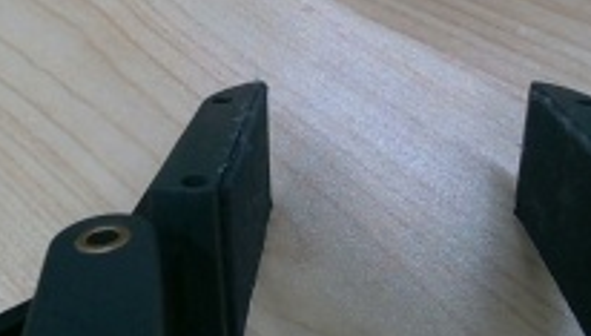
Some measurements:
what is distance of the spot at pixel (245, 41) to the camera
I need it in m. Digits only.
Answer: 0.128
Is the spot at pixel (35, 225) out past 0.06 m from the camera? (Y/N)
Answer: Y
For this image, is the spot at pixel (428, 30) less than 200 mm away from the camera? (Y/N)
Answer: Y
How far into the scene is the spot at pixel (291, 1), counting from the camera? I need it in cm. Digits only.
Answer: 13.2
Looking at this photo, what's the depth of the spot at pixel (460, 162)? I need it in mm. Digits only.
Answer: 112
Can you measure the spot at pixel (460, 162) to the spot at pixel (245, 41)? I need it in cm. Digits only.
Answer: 5.0
